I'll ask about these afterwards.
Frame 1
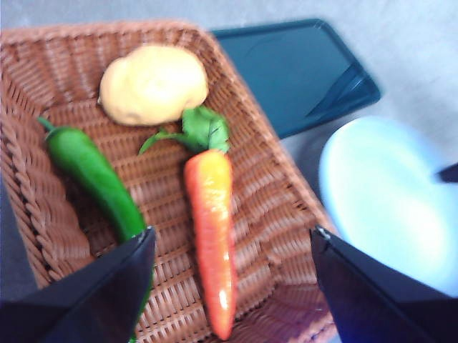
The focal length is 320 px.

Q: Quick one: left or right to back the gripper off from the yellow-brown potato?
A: right
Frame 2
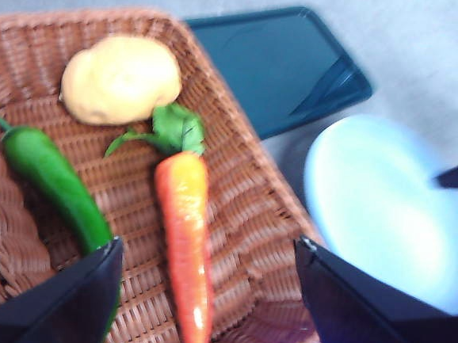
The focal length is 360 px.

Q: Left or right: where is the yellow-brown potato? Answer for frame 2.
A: left
